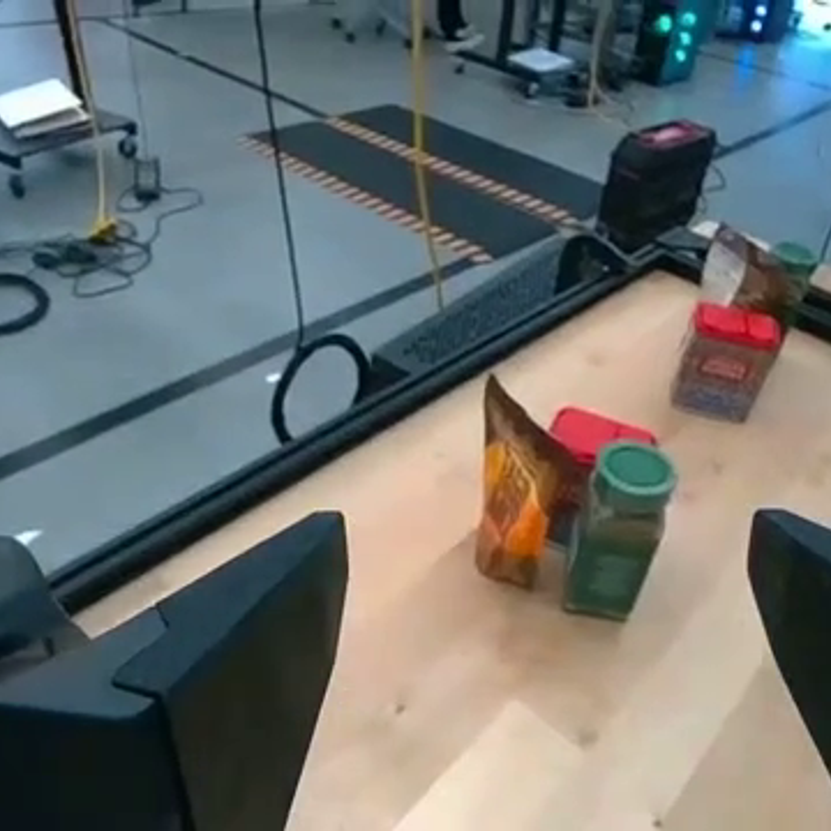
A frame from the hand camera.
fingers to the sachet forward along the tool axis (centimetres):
29.5
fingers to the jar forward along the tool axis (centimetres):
26.0
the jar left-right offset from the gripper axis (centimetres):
6.8 right
